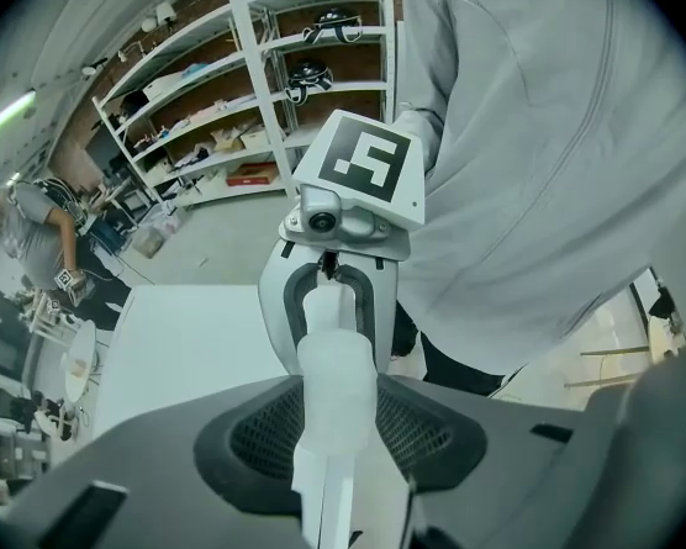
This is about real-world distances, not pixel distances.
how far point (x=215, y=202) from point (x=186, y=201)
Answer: 0.42 m
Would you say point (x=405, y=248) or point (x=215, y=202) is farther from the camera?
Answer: point (x=215, y=202)
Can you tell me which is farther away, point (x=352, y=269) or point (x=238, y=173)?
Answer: point (x=238, y=173)
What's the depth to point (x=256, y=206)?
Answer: 2.16 m
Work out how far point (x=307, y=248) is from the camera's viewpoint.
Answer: 0.15 m
